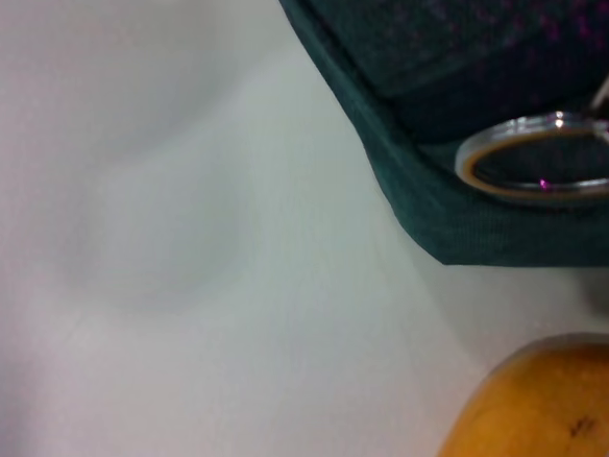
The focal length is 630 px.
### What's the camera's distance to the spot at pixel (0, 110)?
21.5 cm

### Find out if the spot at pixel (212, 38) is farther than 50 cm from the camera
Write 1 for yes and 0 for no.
0

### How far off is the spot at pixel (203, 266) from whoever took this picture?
20.6 cm

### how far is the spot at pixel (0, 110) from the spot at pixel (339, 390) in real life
14.5 cm

